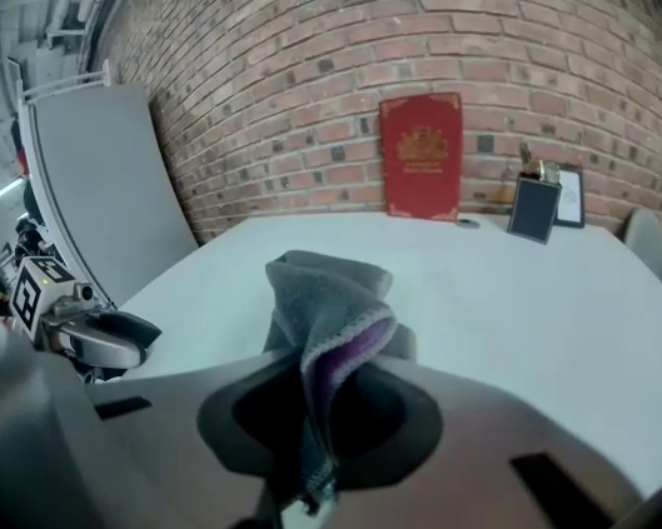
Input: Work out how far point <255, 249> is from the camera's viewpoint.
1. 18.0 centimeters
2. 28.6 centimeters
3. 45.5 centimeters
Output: 3
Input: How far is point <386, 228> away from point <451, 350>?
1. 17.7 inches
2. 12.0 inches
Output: 2
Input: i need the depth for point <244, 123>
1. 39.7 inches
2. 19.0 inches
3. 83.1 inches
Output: 2
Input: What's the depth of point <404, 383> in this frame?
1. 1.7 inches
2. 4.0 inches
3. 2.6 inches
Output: 3
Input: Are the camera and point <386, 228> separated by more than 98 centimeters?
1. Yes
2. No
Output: 2
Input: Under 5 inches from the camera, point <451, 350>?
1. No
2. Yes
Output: 1
